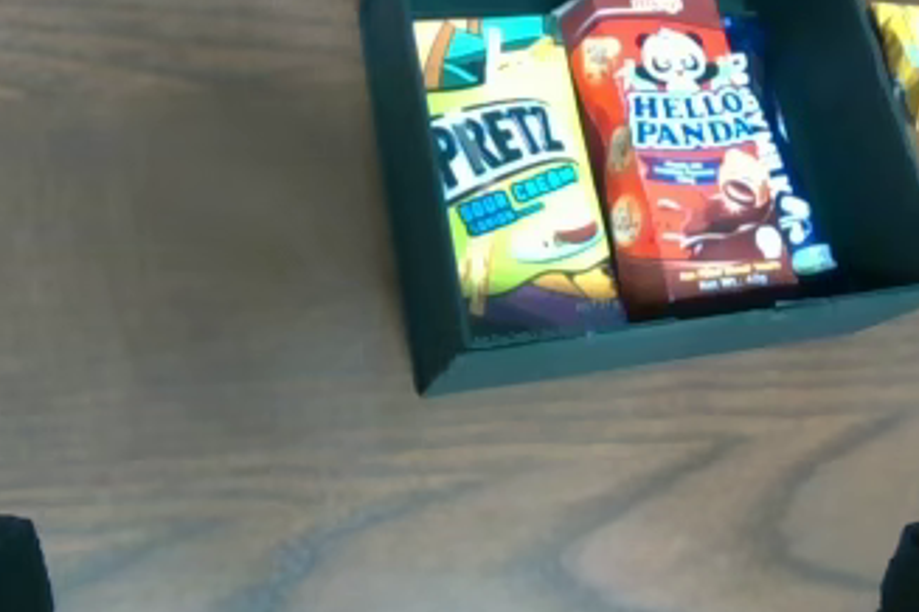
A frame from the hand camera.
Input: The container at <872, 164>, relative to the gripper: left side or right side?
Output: right
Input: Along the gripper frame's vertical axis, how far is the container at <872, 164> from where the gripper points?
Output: Down: 64 millimetres.
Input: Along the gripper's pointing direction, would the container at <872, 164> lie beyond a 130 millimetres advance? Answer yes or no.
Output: Yes.
